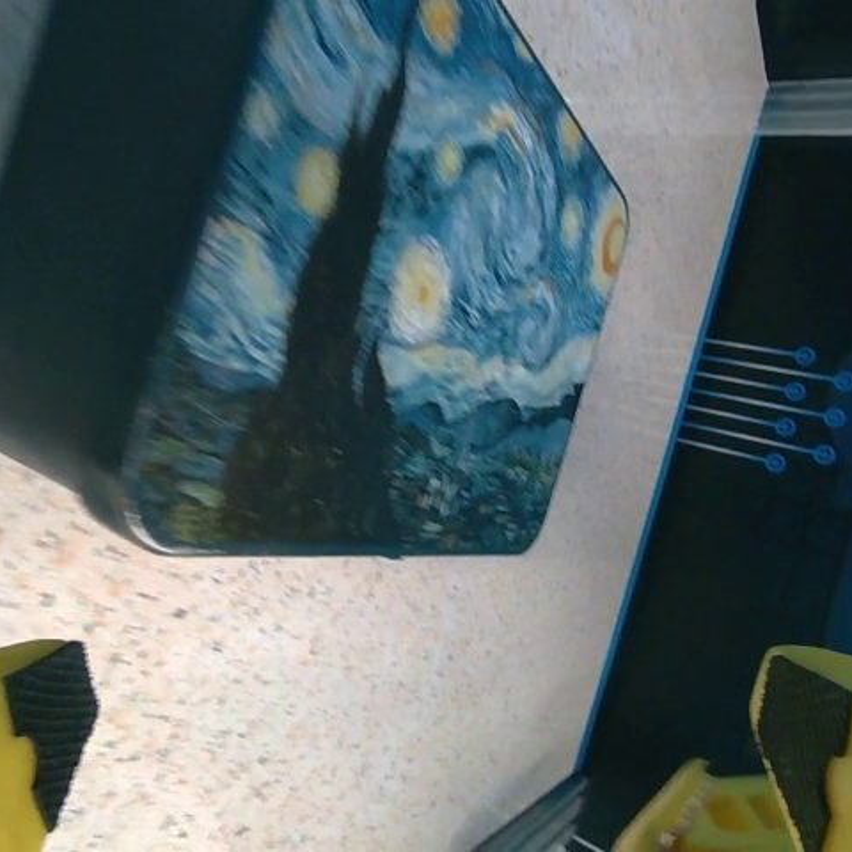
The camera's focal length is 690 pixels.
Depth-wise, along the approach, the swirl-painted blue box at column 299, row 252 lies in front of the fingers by 54 mm.
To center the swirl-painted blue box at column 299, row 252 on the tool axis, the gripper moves 21 mm left and 45 mm up.
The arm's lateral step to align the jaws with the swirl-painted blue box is 21 mm left.
